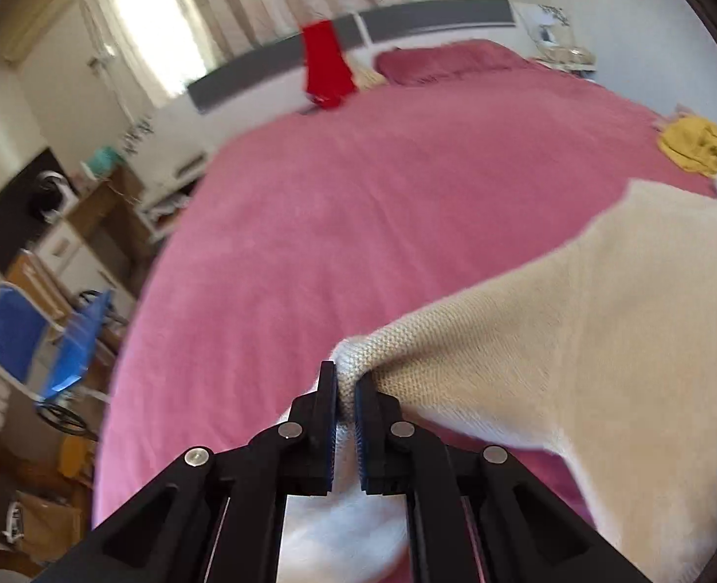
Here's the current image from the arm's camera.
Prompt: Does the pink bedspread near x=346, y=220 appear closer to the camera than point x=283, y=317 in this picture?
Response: no

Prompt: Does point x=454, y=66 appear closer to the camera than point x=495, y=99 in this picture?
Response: no

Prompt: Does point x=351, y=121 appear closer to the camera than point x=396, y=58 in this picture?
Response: yes

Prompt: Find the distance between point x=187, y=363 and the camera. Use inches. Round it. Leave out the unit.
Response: 14

